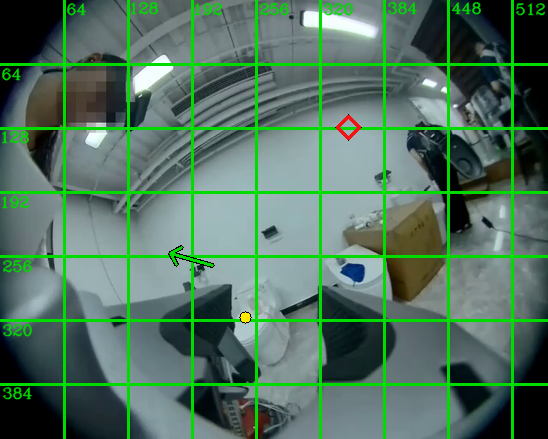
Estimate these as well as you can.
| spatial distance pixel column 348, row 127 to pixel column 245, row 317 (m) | 2.72 |
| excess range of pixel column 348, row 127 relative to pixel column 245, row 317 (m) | 0.62 |
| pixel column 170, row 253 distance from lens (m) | 1.61 |
